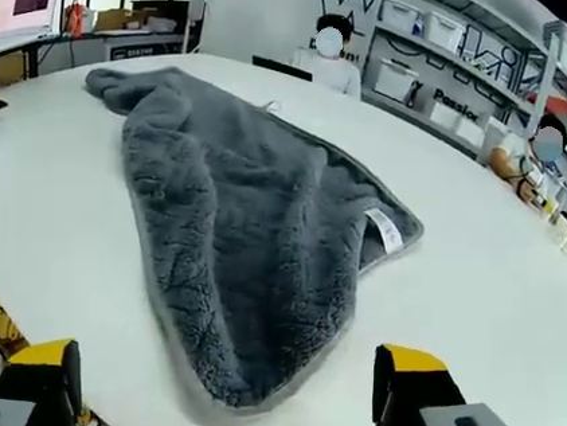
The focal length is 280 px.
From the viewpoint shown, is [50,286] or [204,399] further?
[50,286]

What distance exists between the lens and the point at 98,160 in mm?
276

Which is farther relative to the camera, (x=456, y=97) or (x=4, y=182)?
(x=456, y=97)

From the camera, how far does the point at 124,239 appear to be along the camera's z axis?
0.659ft

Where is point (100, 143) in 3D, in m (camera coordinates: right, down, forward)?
(-0.237, -0.094, 0.307)

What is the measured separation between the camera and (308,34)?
7.405ft

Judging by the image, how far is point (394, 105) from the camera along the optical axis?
6.210 feet

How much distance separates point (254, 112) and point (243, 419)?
46.3cm

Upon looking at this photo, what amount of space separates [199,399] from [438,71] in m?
2.84

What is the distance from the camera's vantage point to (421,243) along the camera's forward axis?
0.32m

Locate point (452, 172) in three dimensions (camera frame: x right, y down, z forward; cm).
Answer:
(44.5, -10.1, 64.0)

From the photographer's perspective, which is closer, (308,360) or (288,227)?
(308,360)

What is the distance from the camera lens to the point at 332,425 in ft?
0.44

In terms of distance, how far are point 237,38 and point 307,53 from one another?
118.8cm

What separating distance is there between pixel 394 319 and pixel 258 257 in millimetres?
128

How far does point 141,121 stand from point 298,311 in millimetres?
306

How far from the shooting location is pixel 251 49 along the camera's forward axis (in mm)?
2407

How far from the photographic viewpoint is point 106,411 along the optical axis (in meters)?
0.10

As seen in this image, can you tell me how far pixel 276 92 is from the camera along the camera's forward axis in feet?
2.44

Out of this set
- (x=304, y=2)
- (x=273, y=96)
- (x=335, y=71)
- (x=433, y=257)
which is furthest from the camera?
(x=304, y=2)

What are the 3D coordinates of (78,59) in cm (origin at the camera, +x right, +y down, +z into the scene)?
(-147.2, -118.6, 147.9)

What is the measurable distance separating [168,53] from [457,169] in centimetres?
264.9

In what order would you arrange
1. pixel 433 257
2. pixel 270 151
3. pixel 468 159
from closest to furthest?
pixel 433 257 → pixel 270 151 → pixel 468 159
